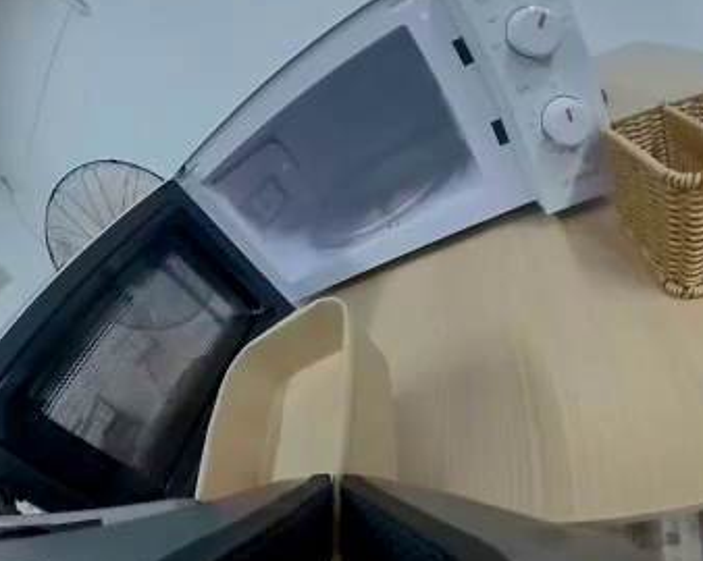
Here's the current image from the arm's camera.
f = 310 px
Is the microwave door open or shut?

Open

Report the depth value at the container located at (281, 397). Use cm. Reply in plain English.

20.7 cm.

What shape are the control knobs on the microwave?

Round

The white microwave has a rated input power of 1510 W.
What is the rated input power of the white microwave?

The white microwave's rated input power is 1510 W.

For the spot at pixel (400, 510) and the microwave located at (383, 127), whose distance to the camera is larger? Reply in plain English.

The microwave located at (383, 127) lies farther out.

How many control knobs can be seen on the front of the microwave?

There are two control knobs.

